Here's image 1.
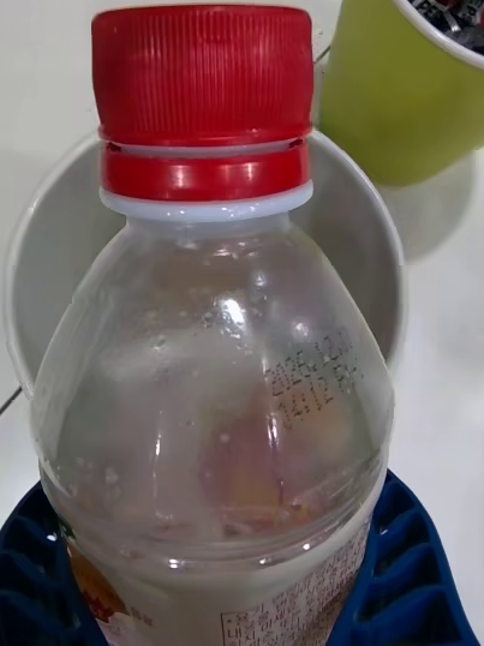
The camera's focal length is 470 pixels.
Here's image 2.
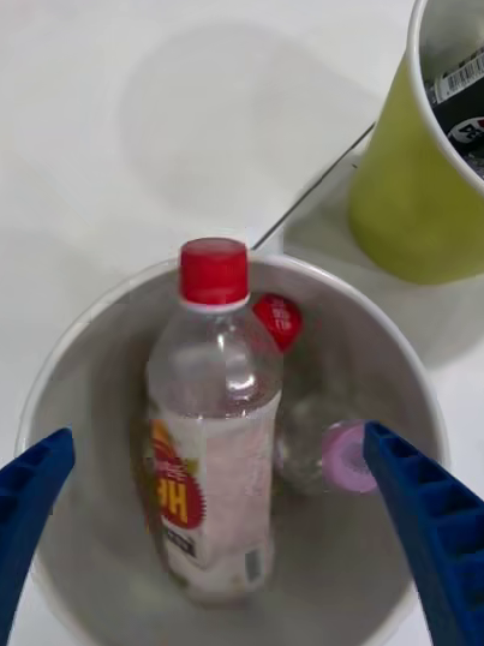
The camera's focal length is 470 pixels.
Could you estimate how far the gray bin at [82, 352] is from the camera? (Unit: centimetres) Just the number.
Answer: 24.4
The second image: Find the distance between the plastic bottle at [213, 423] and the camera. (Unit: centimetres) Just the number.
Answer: 21.9
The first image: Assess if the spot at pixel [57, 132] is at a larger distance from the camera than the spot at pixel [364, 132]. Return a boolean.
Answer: true
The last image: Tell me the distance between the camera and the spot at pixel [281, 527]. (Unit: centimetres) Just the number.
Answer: 31.5
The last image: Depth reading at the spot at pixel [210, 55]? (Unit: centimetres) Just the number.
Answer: 49.8
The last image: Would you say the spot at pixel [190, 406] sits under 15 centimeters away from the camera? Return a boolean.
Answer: false
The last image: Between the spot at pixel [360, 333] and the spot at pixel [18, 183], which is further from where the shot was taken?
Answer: spot at pixel [18, 183]
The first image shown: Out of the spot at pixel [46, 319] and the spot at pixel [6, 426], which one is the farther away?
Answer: spot at pixel [6, 426]
